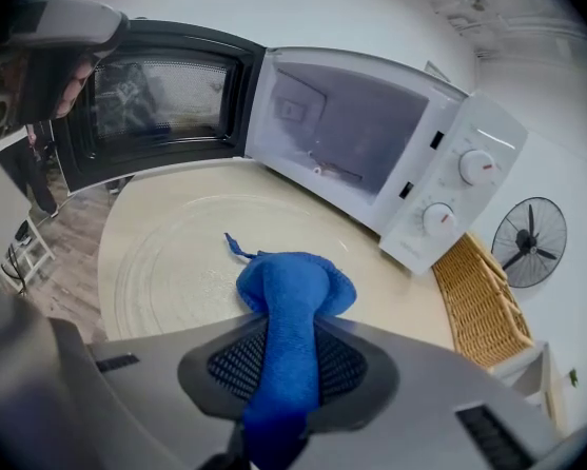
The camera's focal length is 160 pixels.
By my estimate, the point at column 228, row 95 is 9.2in from the camera.
Between the point at column 428, row 174 and the point at column 376, row 255, the one that comes first in depth is the point at column 428, row 174.
The actual distance between the point at column 376, row 255 and the point at column 428, row 174 is close to 5.5in.
Between the point at column 191, row 294 and the point at column 289, row 163, the distance is 11.1in.
Of the point at column 289, row 163 and the point at column 351, row 139, the one sitting further away is the point at column 351, row 139.
The point at column 351, row 139 lies at a distance from the point at column 289, row 312 of about 19.1in.
Between the point at column 191, row 294 and the point at column 289, row 312, the one that comes first in depth is the point at column 289, row 312.
